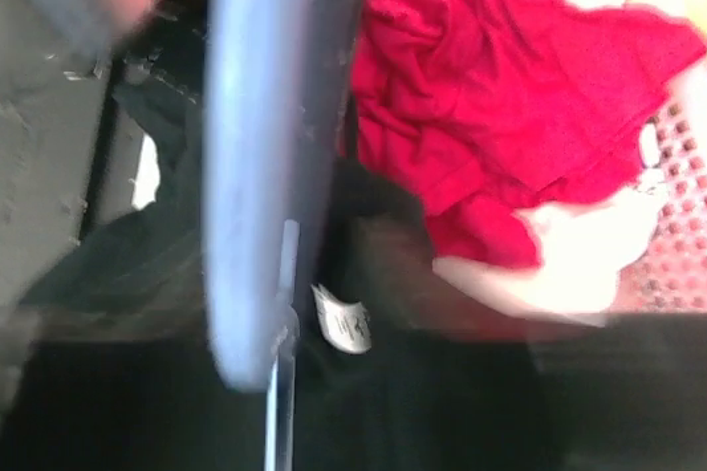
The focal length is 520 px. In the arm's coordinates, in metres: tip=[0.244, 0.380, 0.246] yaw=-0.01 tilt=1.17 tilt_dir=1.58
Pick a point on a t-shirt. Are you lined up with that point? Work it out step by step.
T-shirt: pixel (435, 413)
Going straight down, the gripper lands at: (328, 274)
Gap right in the image ≈ 0.020 m
Gap up in the image ≈ -0.037 m
Image right, in the arm's axes = (cos(yaw), sin(yaw)) = (cos(-0.01), sin(-0.01)) = (1.000, -0.010)
Image up, in the arm's axes = (-sin(yaw), cos(yaw)) = (0.010, 1.000)
Move = gap right × image right + gap up × image up = 0.020 × (1.000, -0.010) + (-0.037) × (0.010, 1.000) = (0.020, -0.037) m
Target = tip + move = (0.244, 0.380) + (0.020, -0.037) = (0.264, 0.343) m
Distance to move = √(0.020² + (-0.037)²) = 0.042 m
Lined up (within 0.02 m)? 0.042 ≥ 0.02, so no
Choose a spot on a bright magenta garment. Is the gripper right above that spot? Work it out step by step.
Bright magenta garment: pixel (502, 80)
Going straight down, the gripper lands at: (328, 274)
Gap right in the image ≈ 0.112 m
Gap up in the image ≈ 0.112 m
Image right, in the arm's axes = (cos(yaw), sin(yaw)) = (cos(-0.01), sin(-0.01)) = (1.000, -0.010)
Image up, in the arm's axes = (-sin(yaw), cos(yaw)) = (0.010, 1.000)
Move = gap right × image right + gap up × image up = 0.112 × (1.000, -0.010) + 0.112 × (0.010, 1.000) = (0.113, 0.111) m
Target = tip + move = (0.244, 0.380) + (0.113, 0.111) = (0.357, 0.491) m
Distance to move = √(0.113² + 0.111²) = 0.158 m
Lined up (within 0.02 m)? 0.158 ≥ 0.02, so no
